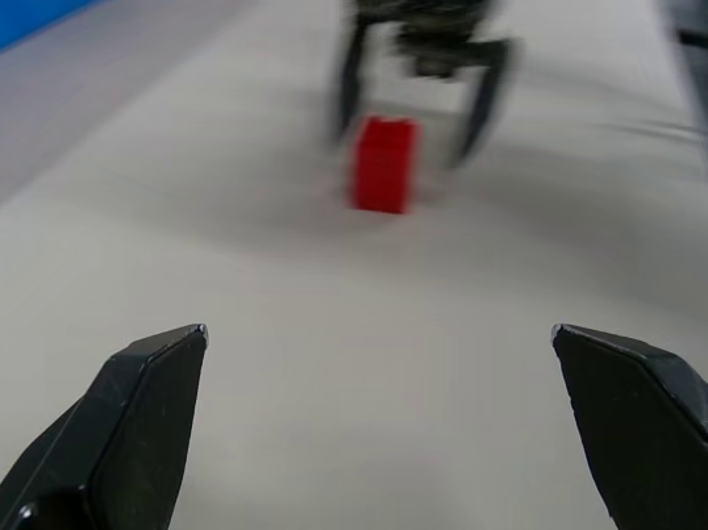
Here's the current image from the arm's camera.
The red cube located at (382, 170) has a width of 3.0 centimetres.
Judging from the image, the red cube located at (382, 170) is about 4.5 centimetres long.
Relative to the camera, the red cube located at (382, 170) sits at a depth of 26.2 centimetres.
